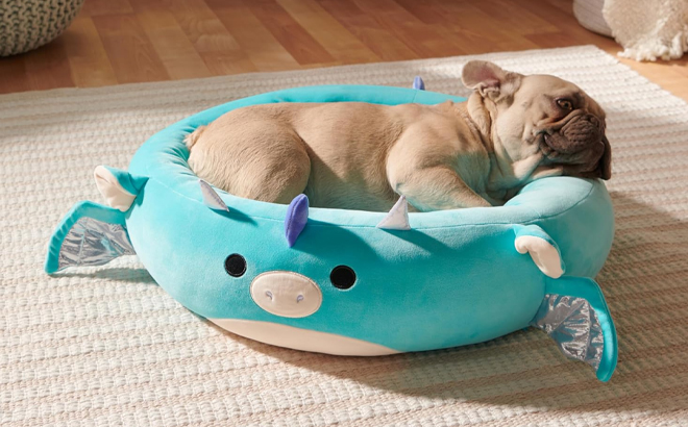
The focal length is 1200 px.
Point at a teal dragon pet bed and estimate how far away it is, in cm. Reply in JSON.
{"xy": [353, 255], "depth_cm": 142.6}
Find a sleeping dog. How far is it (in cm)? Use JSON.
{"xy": [408, 145], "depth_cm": 158.3}
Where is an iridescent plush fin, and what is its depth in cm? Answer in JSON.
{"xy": [580, 323], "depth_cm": 144.9}
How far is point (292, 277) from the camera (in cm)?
142.6
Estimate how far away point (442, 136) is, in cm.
159.4
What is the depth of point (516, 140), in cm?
160.1
